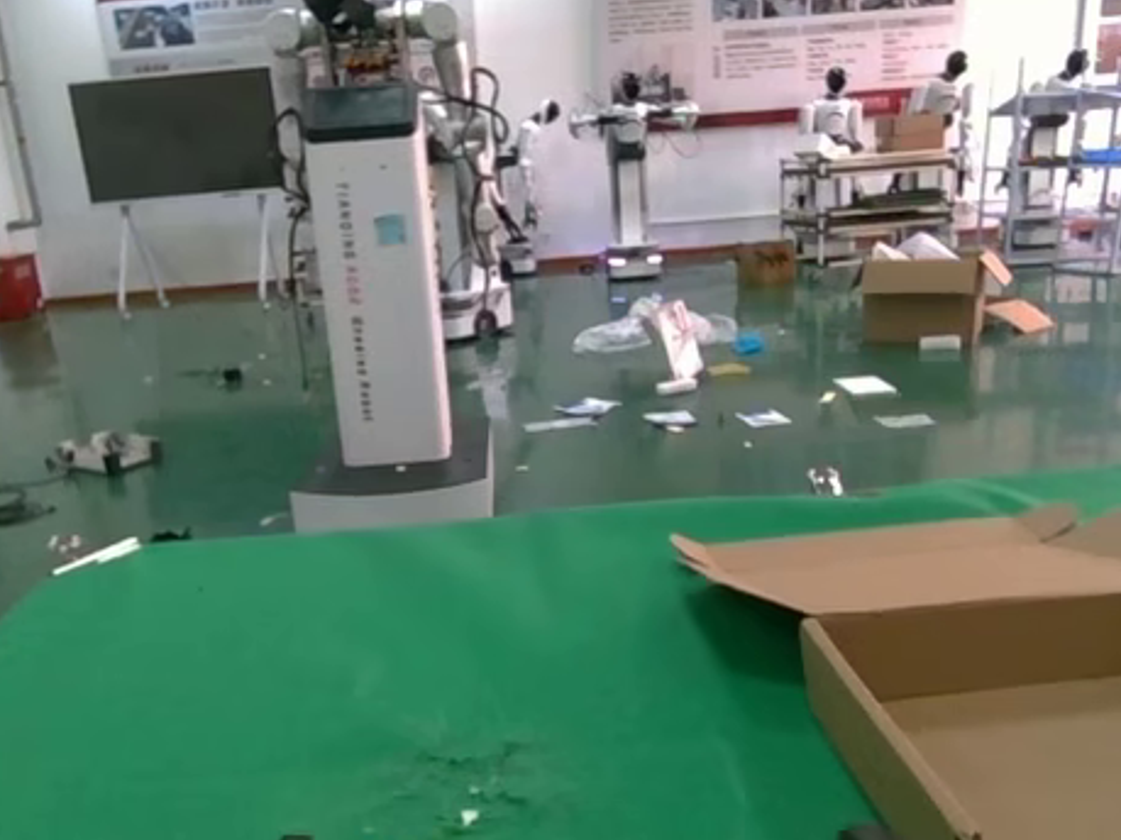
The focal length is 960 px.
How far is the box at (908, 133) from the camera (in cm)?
540.6
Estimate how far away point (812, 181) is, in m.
5.70
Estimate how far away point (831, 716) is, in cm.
47.0
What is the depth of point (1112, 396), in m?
3.42
